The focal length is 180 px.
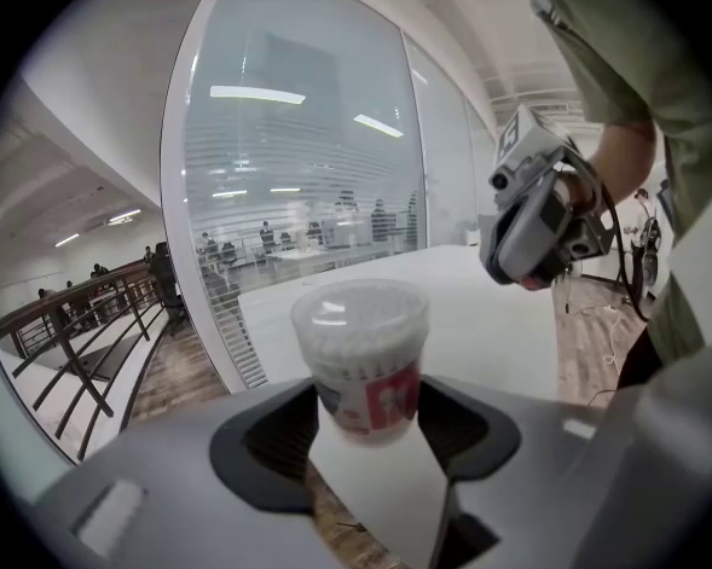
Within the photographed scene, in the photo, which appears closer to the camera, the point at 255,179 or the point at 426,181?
the point at 255,179

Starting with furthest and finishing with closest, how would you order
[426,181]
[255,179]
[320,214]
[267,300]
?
1. [426,181]
2. [320,214]
3. [255,179]
4. [267,300]

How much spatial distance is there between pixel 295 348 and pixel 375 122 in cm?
91.7

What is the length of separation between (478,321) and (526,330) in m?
0.07

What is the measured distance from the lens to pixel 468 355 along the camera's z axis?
6.44 inches

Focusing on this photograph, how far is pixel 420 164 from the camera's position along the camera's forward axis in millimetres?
875

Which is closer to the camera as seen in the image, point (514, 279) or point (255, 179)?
point (514, 279)

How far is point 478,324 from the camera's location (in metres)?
0.22

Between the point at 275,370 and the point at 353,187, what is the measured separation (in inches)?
26.62

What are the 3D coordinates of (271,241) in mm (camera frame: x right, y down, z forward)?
(-254, -132, 517)

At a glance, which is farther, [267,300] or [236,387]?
[236,387]

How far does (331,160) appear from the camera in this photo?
58.1 cm

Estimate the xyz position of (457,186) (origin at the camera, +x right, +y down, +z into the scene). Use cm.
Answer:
(77.1, -76.1, 119.8)

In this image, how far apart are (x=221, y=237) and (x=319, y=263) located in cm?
31.7

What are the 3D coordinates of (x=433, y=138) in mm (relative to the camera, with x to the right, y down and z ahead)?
(475, -926, 918)

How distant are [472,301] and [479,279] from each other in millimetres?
154

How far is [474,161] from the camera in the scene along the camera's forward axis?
1.41 m

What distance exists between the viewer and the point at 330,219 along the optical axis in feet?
2.06

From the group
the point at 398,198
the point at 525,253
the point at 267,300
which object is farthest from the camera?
the point at 398,198

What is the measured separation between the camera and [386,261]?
2.247ft

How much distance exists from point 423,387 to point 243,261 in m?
0.55

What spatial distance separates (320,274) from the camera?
58.6 centimetres

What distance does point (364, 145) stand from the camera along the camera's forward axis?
2.117ft
